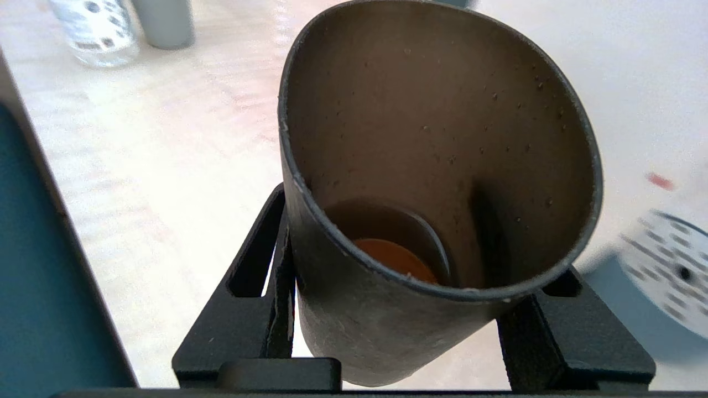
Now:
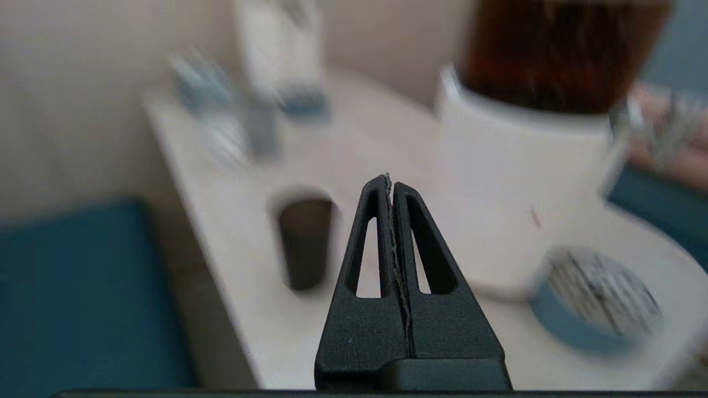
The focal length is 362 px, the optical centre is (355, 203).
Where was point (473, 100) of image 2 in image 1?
out of view
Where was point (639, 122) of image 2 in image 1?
out of view
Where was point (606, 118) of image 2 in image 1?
out of view
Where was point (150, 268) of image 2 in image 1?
[35, 217]
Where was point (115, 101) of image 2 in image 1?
out of view
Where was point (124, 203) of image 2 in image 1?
out of view
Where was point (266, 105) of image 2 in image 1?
out of view
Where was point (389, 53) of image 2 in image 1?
out of view
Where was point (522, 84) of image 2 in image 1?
out of view
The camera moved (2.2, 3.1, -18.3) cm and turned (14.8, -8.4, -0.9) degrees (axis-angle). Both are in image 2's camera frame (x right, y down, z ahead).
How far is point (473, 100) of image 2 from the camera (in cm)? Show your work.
Same point in image 1: out of view, so can't triangulate
Depth by eye ≈ 36.8 cm
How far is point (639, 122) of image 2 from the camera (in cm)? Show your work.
Same point in image 1: out of view, so can't triangulate
Depth by eye ≈ 33.6 cm
